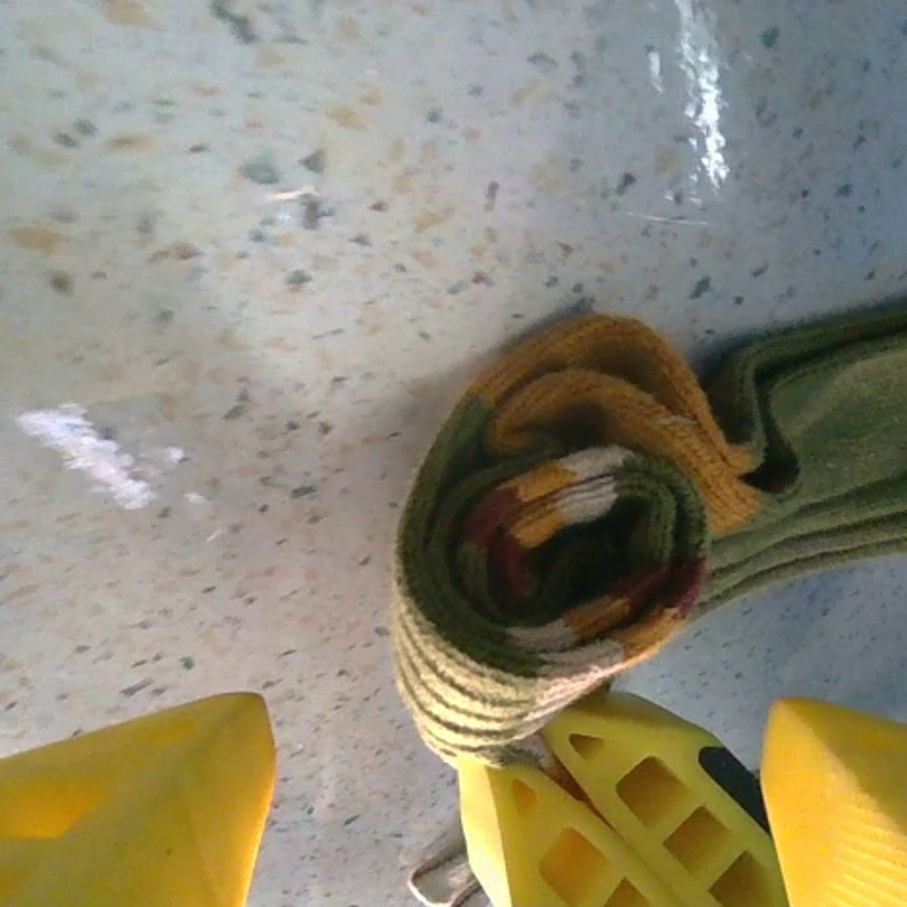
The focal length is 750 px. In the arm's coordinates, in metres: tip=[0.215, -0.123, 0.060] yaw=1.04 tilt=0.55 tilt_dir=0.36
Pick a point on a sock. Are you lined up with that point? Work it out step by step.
Sock: at (597, 500)
Spot straight below the gripper: (431, 560)
Offset right in the picture ≈ 0.026 m
Offset up in the picture ≈ 0.004 m
Picture right, in the arm's axes = (cos(yaw), sin(yaw)) = (cos(1.04), sin(1.04)) = (0.506, 0.862)
Picture up, in the arm's axes = (-sin(yaw), cos(yaw)) = (-0.862, 0.506)
Move = offset right · picture right + offset up · picture up = 0.026 · (0.506, 0.862) + 0.004 · (-0.862, 0.506) = (0.010, 0.024) m
Target = tip + move = (0.215, -0.123) + (0.010, 0.024) = (0.225, -0.099) m
Length of the move = √(0.010² + 0.024²) = 0.026 m
Lined up (within 0.02 m)? 0.026 ≥ 0.02, so no
